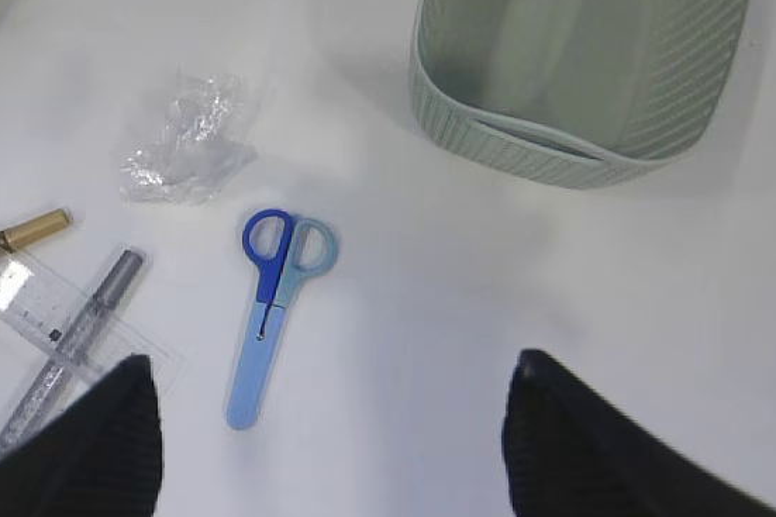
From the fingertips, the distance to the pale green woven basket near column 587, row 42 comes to thirty-eight centimetres.
